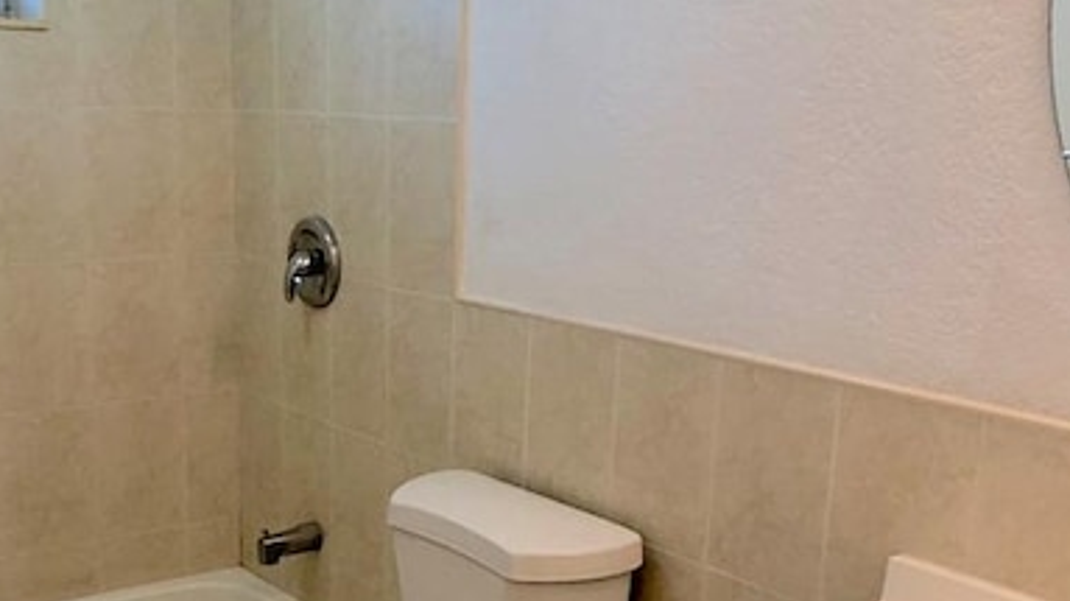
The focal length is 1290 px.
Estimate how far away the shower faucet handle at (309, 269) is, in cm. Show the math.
Opposite edges: (313, 216), (312, 311)
Real size ≈ 18.6 cm
Apparent size = √((313 - 312)² + (311 - 216)²) = 95 px
Depth = focal length · real size / apparent size = 1290 · 18.6 / 95 = 252.6 cm
